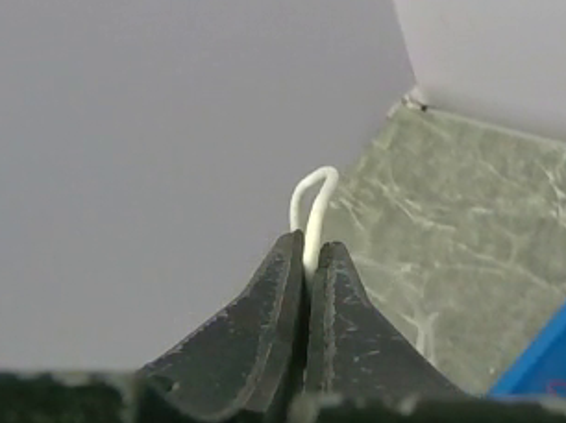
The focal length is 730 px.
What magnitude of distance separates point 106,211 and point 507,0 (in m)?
0.436

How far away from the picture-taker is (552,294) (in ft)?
2.104

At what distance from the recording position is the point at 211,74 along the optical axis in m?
0.655

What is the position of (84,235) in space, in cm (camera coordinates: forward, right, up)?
(61.2, -16.2, -1.9)

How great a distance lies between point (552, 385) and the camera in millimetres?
516

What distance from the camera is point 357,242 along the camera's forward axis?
75.8 cm

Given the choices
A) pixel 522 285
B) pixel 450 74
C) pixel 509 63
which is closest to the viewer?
pixel 522 285

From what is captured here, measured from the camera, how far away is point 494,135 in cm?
79.2

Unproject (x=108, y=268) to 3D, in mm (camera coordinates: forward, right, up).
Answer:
(639, -148, -48)

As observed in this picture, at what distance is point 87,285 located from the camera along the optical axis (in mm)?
629

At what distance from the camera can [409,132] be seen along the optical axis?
84.2 cm

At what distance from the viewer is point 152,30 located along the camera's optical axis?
1.954 ft

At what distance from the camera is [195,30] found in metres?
0.626

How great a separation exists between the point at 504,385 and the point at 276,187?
1.145ft

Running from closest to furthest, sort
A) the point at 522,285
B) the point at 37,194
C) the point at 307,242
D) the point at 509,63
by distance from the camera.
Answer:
1. the point at 307,242
2. the point at 37,194
3. the point at 522,285
4. the point at 509,63

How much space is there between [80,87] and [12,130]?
0.061 m

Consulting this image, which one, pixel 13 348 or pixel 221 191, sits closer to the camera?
pixel 13 348

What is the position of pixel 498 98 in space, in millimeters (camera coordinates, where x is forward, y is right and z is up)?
(814, 249, 131)

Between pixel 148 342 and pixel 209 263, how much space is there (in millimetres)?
94

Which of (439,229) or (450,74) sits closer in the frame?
(439,229)

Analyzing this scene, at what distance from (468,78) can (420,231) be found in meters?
0.207

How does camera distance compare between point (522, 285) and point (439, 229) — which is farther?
point (439, 229)

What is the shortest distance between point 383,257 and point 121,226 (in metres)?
0.262
